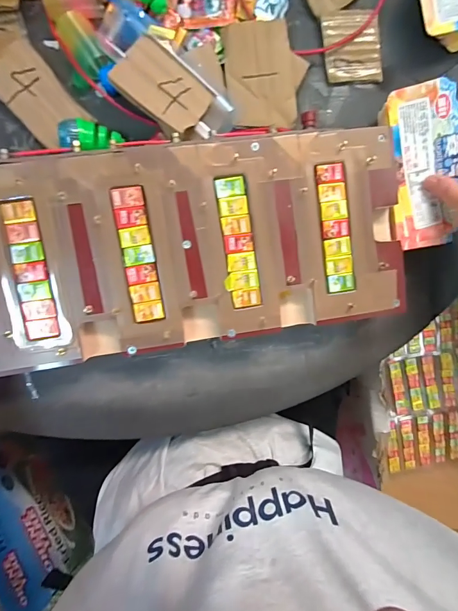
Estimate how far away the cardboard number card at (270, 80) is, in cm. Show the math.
Opposite edges: (264, 21), (264, 127)
True span ≈ 10.4 cm
Span in the image = 127 − 21 = 106 px
Focal length ≈ 360 px
Depth = focal length × true span / span in the image = 360 × 10.4 / 106 = 35.3 cm
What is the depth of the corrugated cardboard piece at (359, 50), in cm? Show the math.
Opposite edges: (351, 9), (351, 83)
True span ≈ 7.7 cm
Span in the image = 83 − 9 = 74 px
Depth = focal length × true span / span in the image = 360 × 7.7 / 74 = 37.5 cm
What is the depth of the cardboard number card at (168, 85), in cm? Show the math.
Opposite edges: (125, 54), (199, 121)
True span ≈ 9.2 cm
Span in the image = √((199 − 125)² + (121 − 54)²) = 100 px
Depth = focal length × true span / span in the image = 360 × 9.2 / 100 = 33.1 cm
